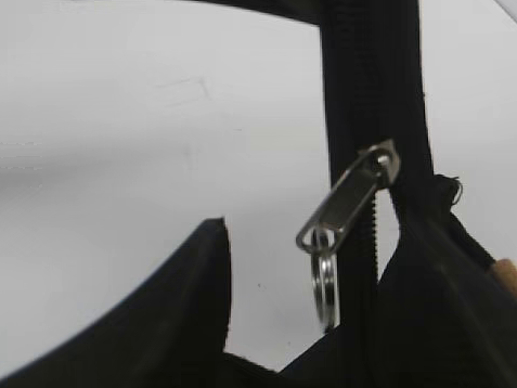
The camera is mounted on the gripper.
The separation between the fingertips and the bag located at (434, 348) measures 0.035 metres.
